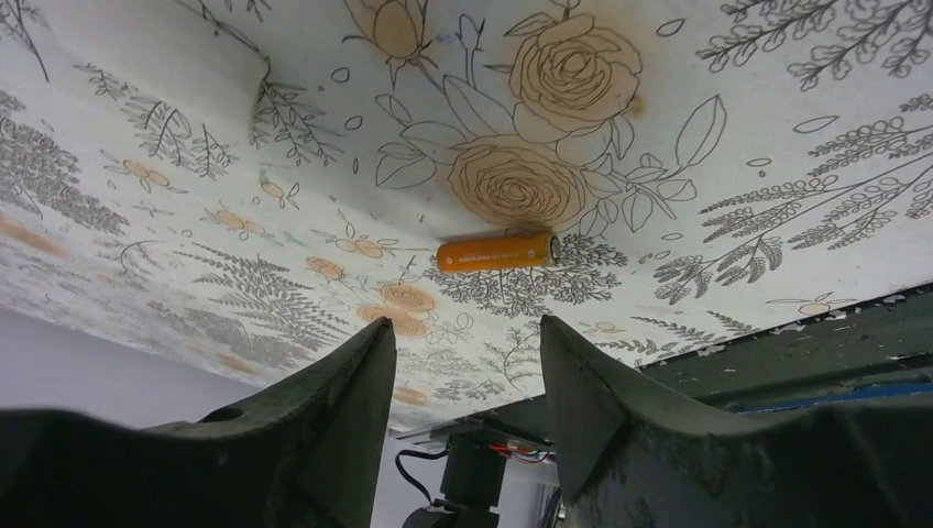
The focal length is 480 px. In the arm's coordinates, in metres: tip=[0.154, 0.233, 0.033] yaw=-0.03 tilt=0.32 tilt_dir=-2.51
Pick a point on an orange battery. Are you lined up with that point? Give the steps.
Orange battery: pixel (498, 252)
Where the gripper would land: (485, 267)
Offset right in the image ~ 0.004 m
Offset up in the image ~ 0.008 m
Image right, in the arm's axes = (cos(yaw), sin(yaw)) = (cos(-0.03), sin(-0.03)) = (1.000, -0.030)
Image up, in the arm's axes = (-sin(yaw), cos(yaw)) = (0.030, 1.000)
Move = offset right * image right + offset up * image up = 0.004 * (1.000, -0.030) + 0.008 * (0.030, 1.000) = (0.004, 0.008) m
Goal = tip + move = (0.154, 0.233) + (0.004, 0.008) = (0.158, 0.241) m
Distance to move = sqrt(0.004**2 + 0.008**2) = 0.009 m
Lined up (within 0.02 m)? 0.009 < 0.02, so yes
